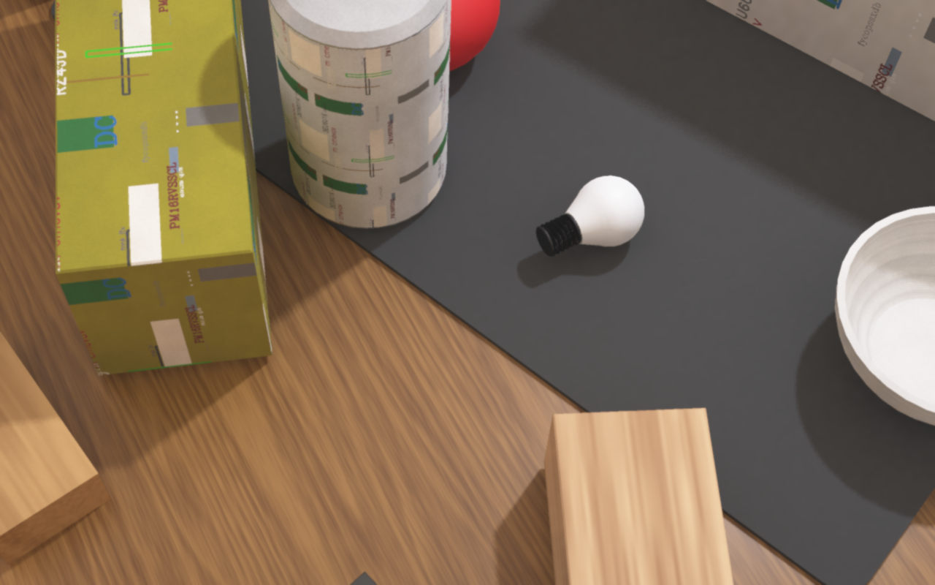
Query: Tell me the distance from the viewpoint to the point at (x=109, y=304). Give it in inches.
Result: 20.1
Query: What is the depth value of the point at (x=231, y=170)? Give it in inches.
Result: 20.2
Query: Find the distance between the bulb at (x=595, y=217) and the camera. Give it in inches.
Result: 22.5
